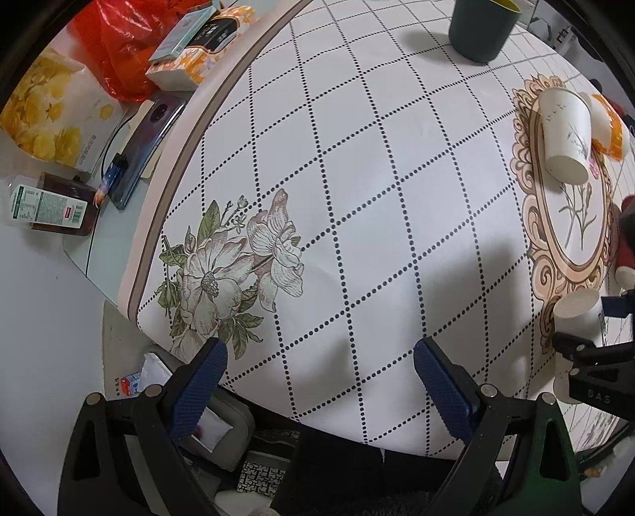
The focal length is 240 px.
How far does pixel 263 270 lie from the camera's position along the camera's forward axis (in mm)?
196

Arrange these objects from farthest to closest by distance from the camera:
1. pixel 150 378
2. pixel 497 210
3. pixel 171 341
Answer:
pixel 150 378
pixel 171 341
pixel 497 210

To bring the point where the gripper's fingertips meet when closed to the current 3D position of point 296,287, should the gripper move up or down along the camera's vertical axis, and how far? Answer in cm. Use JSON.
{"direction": "up", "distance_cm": 2.1}

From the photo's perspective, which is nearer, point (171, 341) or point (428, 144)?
point (428, 144)

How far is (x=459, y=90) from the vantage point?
0.554 feet

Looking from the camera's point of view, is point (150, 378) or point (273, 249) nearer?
point (273, 249)

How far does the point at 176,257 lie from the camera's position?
0.692ft

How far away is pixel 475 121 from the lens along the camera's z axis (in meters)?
0.167

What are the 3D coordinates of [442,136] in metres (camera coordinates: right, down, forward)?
(0.110, -0.119, 0.174)

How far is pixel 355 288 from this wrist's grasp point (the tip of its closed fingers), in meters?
0.064

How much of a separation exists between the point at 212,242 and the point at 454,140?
0.783ft

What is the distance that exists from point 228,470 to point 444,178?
2.795ft

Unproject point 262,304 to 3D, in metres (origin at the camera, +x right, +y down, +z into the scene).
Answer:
(-0.046, 0.028, 0.196)

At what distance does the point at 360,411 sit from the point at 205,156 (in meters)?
0.280

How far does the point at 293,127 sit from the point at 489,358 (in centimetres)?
27.1

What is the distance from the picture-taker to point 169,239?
21.3cm

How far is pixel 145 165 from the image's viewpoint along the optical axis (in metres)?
0.222

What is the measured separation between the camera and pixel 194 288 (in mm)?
207

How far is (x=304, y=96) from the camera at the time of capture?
0.635 feet

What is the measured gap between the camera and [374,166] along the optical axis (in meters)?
0.183

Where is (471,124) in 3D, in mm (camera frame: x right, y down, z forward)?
(145, -140, 168)

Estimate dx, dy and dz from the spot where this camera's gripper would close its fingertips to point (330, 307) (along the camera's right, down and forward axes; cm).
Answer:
(0.9, -0.6, 5.7)

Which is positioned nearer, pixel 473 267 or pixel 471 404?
pixel 471 404

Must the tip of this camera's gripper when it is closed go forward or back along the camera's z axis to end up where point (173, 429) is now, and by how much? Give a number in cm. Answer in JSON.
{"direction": "back", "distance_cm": 7.5}

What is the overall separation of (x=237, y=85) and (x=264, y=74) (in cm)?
3.3

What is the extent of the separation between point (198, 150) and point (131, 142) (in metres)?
0.140

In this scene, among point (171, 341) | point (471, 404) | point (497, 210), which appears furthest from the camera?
point (171, 341)
